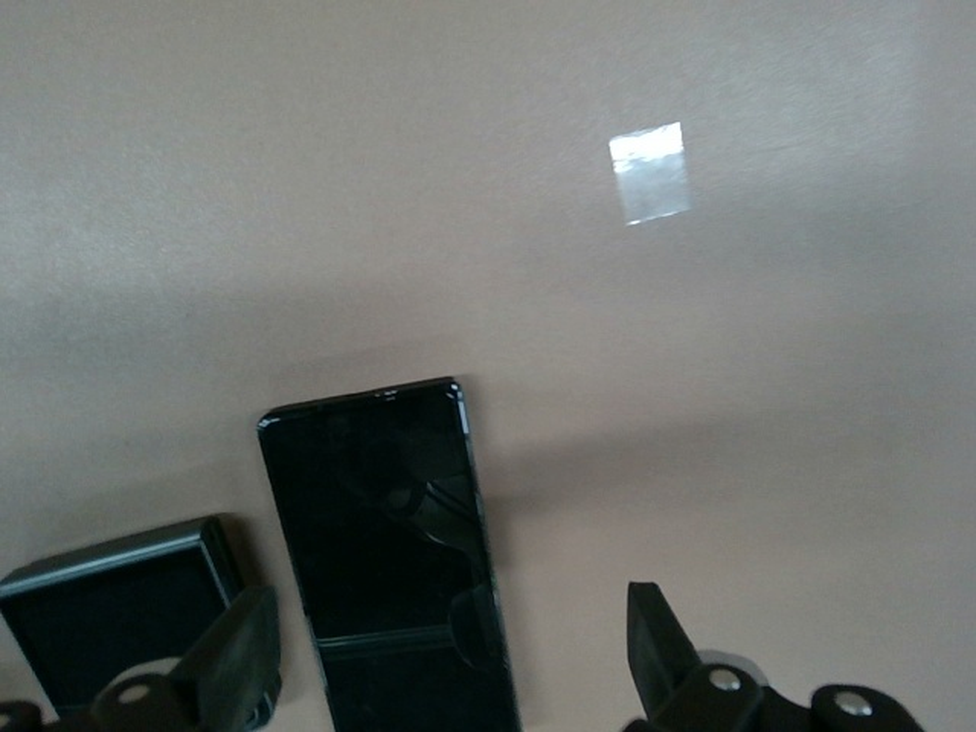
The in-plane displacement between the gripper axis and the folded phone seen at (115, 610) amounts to 0.12 metres left and 0.03 metres down.
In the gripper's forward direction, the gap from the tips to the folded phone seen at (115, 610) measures 0.04 metres.
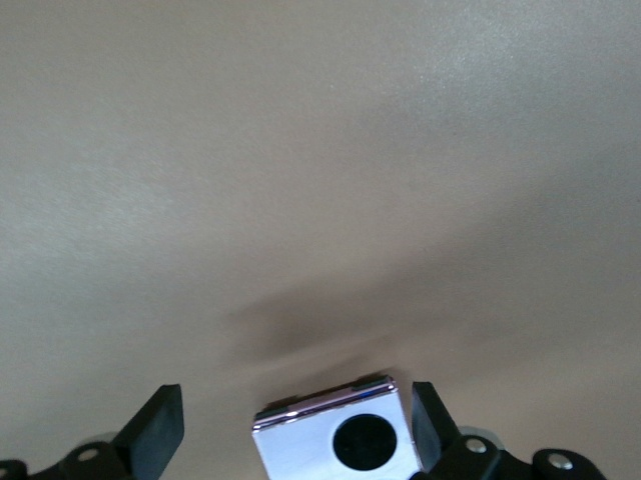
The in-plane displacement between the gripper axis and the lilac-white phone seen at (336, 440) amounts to 0.02 metres right and 0.04 metres down.
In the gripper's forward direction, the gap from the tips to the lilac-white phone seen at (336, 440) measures 0.02 metres.
